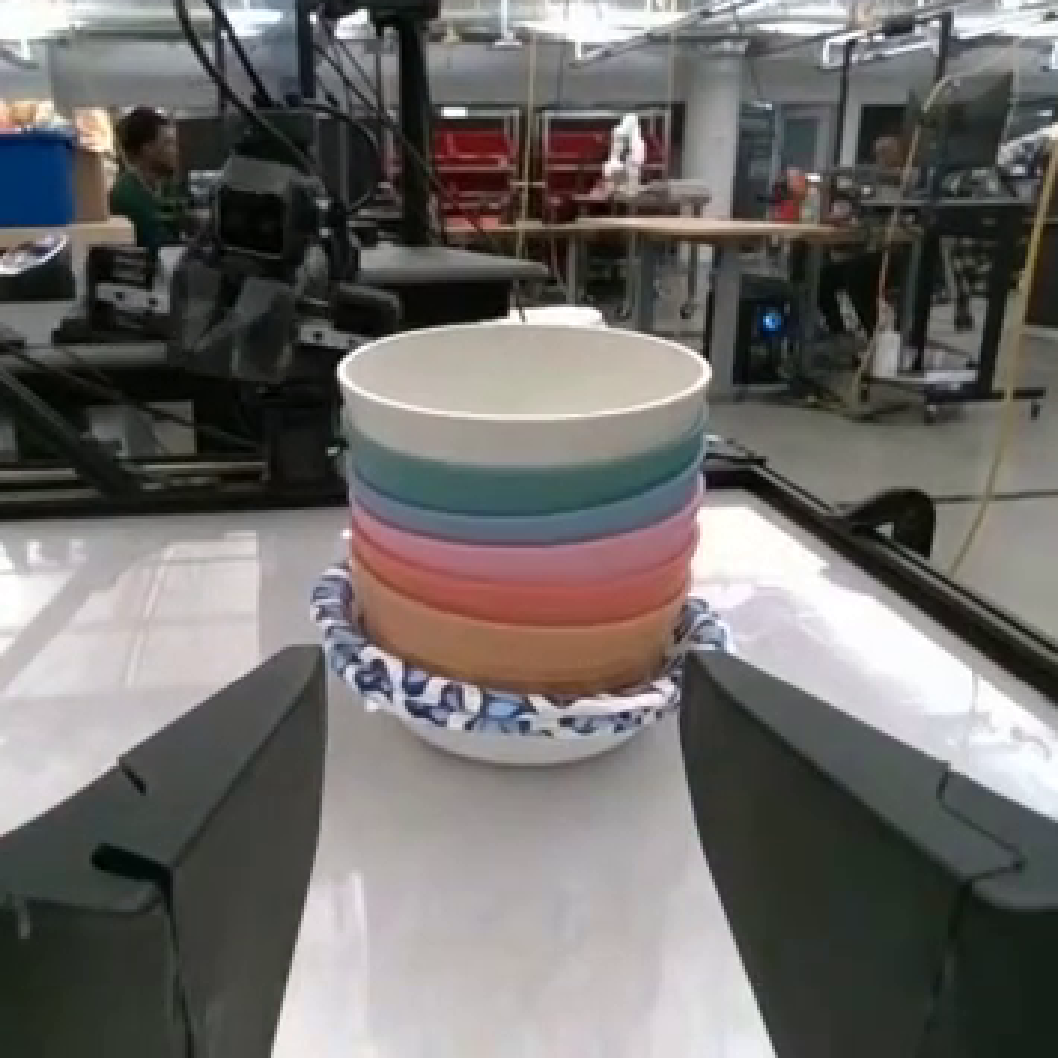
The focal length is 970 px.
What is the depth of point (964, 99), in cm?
416.0
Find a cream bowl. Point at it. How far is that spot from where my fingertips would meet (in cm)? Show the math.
Where the fingertips would meet: at (500, 693), depth ≈ 10.9 cm
Cream bowl: at (496, 391), depth ≈ 46.3 cm
Ahead = object depth - fingertip depth = 46.3 - 10.9 = 35.4 cm
Right of the fingertips ≈ 3.2 cm
Down from the fingertips ≈ -8.4 cm
Distance = √(ahead² + right² + down²) = √(35.4² + 3.2² + (-8.4)²) = 36.5 cm
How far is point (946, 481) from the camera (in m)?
3.19
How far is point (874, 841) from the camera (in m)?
0.07
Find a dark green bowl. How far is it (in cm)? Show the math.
Pixel: (475, 490)
Edge pixels: (356, 470), (687, 467)
Size in the image = √((687 - 356)² + (470 - 467)²) = 331 px
True size ≈ 12.6 cm
Depth = focal length × true size / size in the image = 970 × 12.6 / 331 = 36.9 cm
